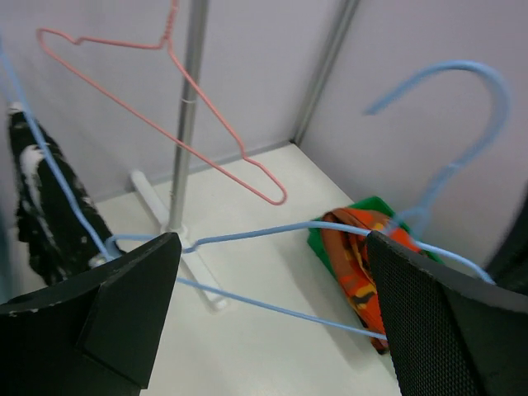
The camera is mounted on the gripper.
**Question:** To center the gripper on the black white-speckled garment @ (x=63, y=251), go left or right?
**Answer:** Left

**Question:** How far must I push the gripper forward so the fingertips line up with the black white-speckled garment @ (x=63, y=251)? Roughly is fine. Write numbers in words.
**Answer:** Eight centimetres

